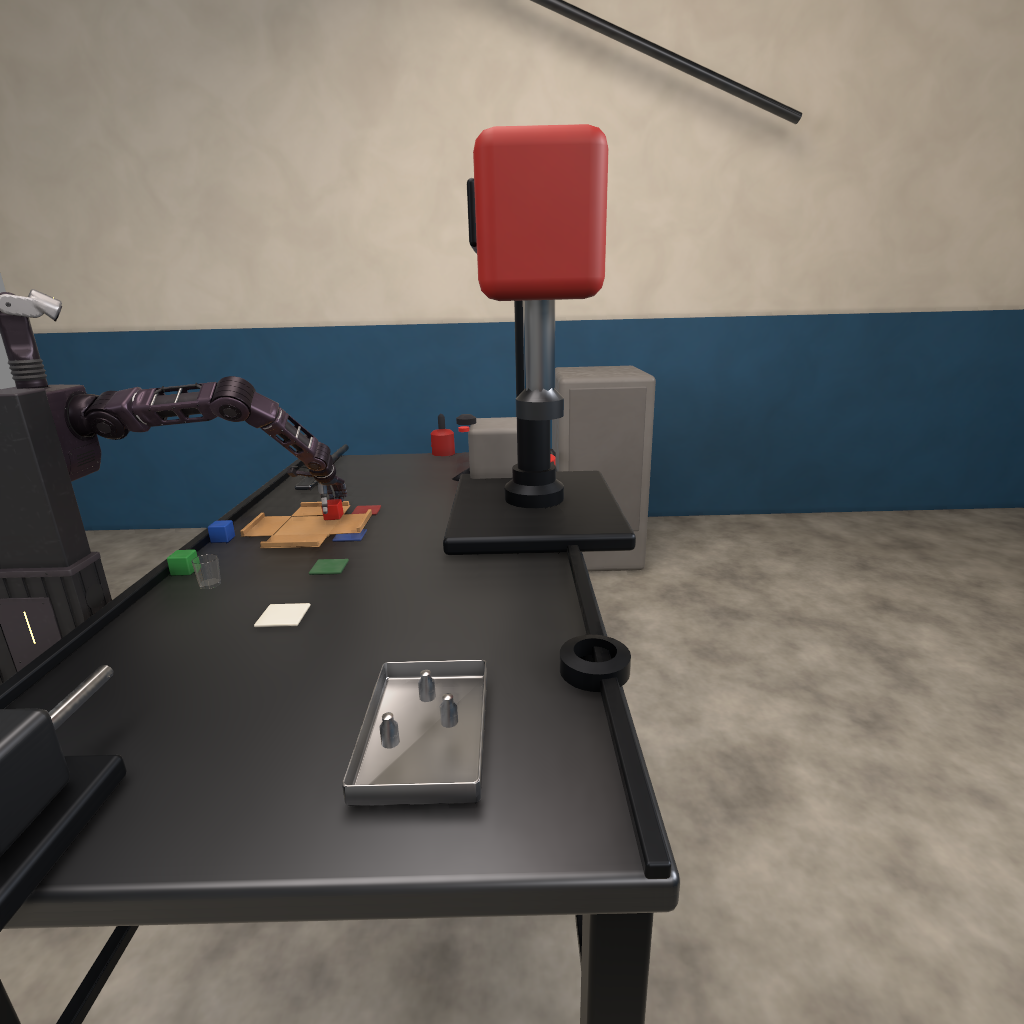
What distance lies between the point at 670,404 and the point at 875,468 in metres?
1.539

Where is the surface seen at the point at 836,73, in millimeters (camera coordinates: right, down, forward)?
(1845, -2494, 3366)

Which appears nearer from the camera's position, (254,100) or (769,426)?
(254,100)

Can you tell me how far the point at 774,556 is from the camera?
3.545 meters

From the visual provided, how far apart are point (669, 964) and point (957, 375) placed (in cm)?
410.5

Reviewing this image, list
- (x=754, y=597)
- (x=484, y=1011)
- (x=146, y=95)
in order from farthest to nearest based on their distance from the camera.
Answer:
(x=146, y=95)
(x=754, y=597)
(x=484, y=1011)

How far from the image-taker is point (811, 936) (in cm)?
144.7

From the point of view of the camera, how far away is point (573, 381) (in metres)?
3.026

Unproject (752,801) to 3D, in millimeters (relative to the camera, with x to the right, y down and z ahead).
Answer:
(746, 898, 1836)

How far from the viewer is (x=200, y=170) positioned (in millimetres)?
3500

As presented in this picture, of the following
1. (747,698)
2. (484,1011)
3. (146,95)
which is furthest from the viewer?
(146,95)

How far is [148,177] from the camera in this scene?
3.510 metres

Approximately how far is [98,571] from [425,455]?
1.336 m

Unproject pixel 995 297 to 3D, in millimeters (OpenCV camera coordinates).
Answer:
(3088, -1370, 3780)

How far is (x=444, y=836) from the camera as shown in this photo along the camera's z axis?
731mm

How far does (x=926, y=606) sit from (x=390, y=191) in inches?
146.56

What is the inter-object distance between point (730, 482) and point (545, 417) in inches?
125.83

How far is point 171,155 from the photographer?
347.3 cm

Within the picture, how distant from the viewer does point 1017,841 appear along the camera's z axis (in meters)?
1.682

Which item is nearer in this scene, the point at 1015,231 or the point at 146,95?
the point at 146,95

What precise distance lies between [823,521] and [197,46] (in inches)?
188.04

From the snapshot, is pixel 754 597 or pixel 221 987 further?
pixel 754 597

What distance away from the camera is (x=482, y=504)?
69.45 inches
